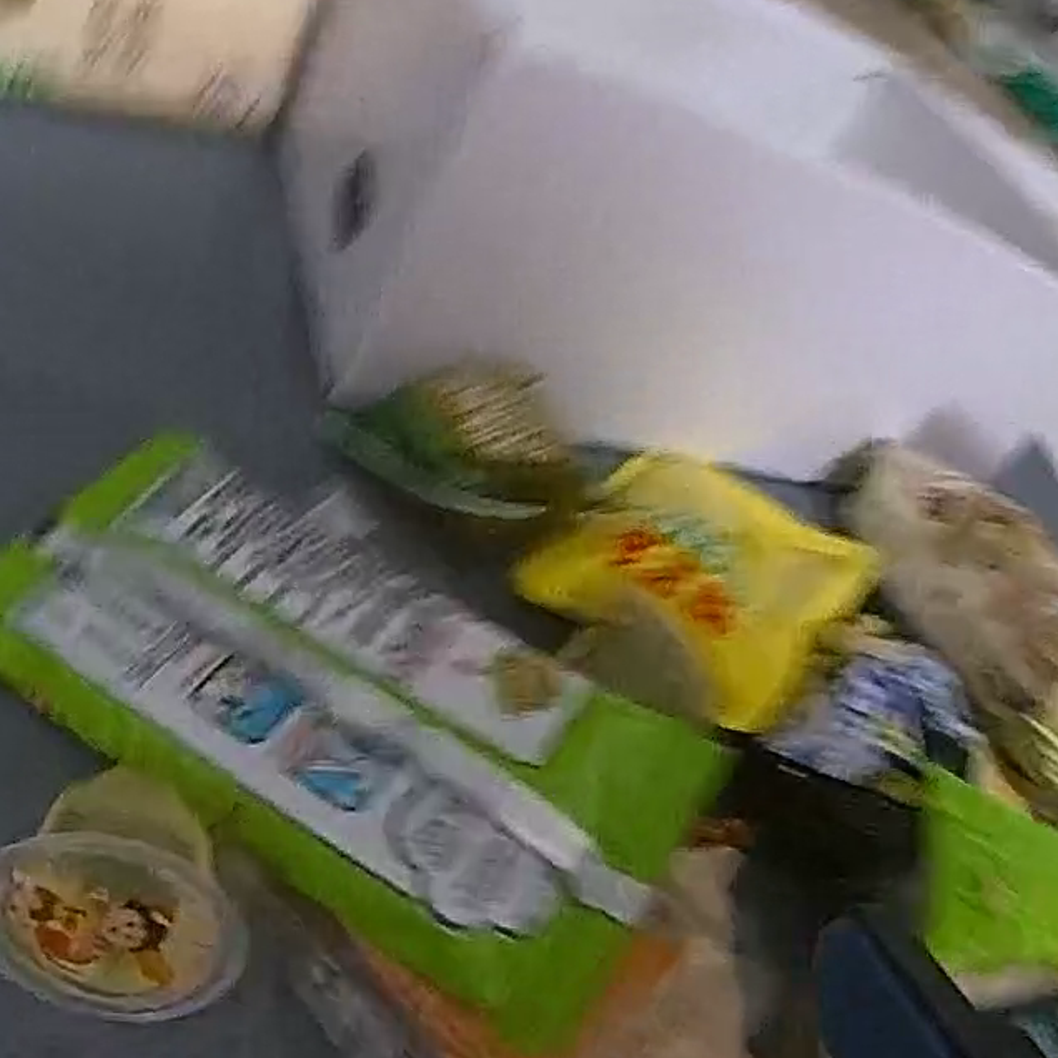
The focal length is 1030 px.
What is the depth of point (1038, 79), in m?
0.586
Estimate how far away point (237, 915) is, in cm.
18.9
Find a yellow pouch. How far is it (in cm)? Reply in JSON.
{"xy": [672, 536], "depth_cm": 25.9}
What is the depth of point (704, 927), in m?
0.207
